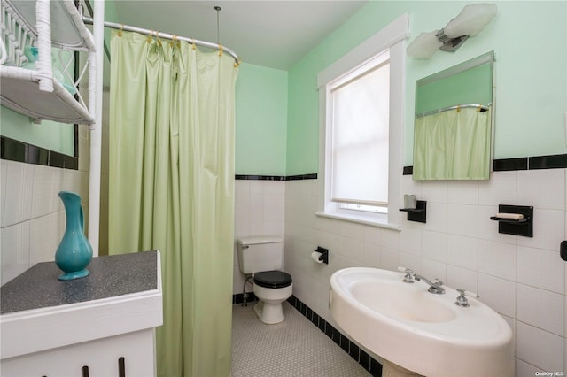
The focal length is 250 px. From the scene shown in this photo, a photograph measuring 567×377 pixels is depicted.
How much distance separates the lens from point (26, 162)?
0.73 metres

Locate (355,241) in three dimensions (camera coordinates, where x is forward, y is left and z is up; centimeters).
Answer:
(174, -50, -37)

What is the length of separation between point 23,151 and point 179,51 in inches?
40.8

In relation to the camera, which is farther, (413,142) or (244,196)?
(244,196)

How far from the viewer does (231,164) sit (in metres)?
1.61

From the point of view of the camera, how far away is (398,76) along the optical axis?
1.44 metres

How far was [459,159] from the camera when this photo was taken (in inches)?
44.9

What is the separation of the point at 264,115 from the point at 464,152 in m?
1.89

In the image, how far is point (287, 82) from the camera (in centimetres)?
269

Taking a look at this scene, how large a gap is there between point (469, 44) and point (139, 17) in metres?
2.13

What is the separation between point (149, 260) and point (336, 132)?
5.47 feet

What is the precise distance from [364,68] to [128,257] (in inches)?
70.1

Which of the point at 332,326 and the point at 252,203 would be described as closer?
the point at 332,326

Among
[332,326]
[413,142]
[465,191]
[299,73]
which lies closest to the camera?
[465,191]

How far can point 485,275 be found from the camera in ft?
3.53

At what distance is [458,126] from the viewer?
115cm

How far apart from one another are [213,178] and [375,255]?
3.68 ft

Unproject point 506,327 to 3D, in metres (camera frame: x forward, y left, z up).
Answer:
(0.79, -0.71, -0.44)

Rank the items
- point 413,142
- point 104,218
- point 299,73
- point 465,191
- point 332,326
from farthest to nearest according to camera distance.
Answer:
point 299,73
point 332,326
point 104,218
point 413,142
point 465,191

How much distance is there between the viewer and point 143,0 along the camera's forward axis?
65.9 inches

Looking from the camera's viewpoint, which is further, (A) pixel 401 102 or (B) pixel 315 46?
(B) pixel 315 46

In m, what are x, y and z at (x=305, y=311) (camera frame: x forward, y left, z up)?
(2.30, -0.20, -1.13)

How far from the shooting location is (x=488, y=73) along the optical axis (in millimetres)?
1053
